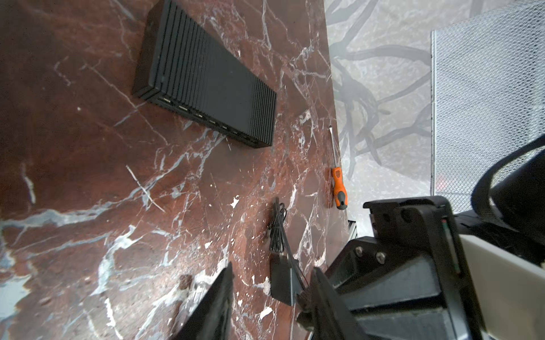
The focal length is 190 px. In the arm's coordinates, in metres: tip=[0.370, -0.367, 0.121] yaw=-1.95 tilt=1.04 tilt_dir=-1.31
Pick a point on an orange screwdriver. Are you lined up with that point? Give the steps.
Orange screwdriver: at (339, 191)
Where the gripper would land if lowered vertically: (163, 242)
Offset right in the picture ≈ 0.404 m
Offset up in the picture ≈ 0.028 m
Picture right, in the arm's axes = (cos(yaw), sin(yaw)) = (cos(-1.95), sin(-1.95)) = (-0.370, -0.929)
Picture up, in the arm's axes = (-sin(yaw), cos(yaw)) = (0.929, -0.370)
Move = offset right * picture right + offset up * picture up = 0.404 * (-0.370, -0.929) + 0.028 * (0.929, -0.370) = (-0.123, -0.386) m
Goal = tip + move = (0.370, -0.367) + (-0.123, -0.386) = (0.247, -0.753) m
Length of the move = sqrt((-0.123)^2 + (-0.386)^2) = 0.405 m
Lined up (within 0.02 m)? 0.405 >= 0.02, so no
